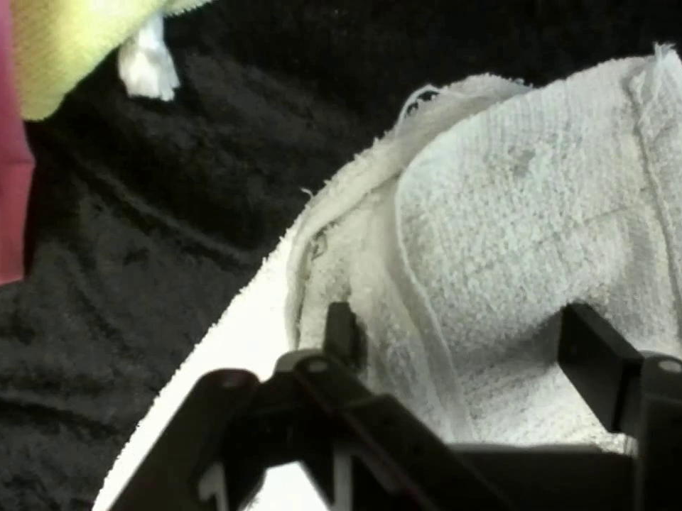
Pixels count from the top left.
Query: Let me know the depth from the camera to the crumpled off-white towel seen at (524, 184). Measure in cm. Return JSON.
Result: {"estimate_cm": 14.8}
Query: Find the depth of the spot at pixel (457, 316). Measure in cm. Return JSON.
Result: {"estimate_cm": 15.3}
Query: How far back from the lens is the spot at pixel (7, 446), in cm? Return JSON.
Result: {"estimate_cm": 22.4}
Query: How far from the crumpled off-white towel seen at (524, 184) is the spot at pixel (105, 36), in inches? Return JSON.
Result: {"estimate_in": 4.9}
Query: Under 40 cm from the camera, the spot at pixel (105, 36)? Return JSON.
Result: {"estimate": true}
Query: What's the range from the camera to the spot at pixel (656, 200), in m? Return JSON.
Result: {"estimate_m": 0.148}
